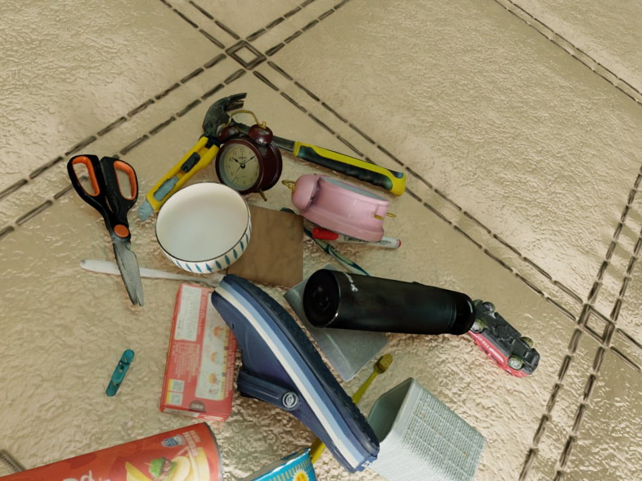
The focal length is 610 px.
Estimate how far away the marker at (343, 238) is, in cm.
86.4
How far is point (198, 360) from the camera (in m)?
0.691
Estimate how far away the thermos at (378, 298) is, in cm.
77.6
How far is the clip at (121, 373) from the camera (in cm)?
66.4
